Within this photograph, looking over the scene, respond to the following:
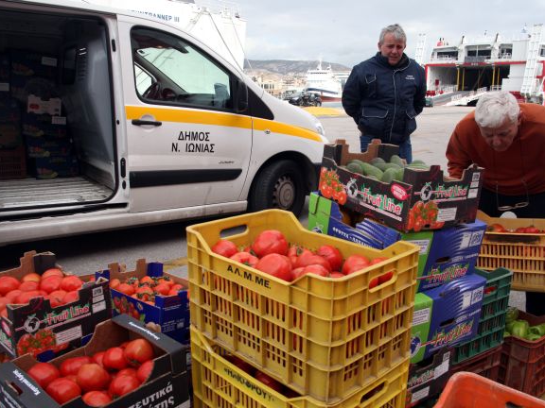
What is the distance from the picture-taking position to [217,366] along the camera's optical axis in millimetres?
2012

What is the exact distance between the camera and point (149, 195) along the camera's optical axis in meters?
4.80

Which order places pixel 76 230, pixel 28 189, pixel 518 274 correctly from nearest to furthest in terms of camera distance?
1. pixel 518 274
2. pixel 76 230
3. pixel 28 189

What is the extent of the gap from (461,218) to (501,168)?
39.2 inches

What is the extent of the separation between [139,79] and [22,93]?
2.30 m

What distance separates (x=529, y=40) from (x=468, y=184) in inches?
2157

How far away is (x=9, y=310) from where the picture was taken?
211 centimetres

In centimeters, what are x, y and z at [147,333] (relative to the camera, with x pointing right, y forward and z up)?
(-54, 216, -56)

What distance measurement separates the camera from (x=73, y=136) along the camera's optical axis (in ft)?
20.8

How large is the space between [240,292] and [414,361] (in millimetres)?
1059

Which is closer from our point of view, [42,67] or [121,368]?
[121,368]

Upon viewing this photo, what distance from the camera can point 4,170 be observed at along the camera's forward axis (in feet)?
20.3

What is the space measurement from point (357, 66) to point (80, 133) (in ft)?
11.1

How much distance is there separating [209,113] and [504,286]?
10.7ft

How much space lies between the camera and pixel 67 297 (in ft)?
8.11

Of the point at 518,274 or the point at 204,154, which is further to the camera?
the point at 204,154

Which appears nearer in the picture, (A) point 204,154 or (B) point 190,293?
(B) point 190,293

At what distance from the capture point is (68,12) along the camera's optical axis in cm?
425

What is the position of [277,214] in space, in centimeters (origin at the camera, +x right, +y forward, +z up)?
(3, 254, -6)

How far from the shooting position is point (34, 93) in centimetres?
622

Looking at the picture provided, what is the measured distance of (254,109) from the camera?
17.7 ft

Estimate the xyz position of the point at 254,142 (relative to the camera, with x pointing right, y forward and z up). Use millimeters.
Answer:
(-198, 5407, 668)

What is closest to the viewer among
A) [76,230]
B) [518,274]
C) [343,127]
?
[518,274]
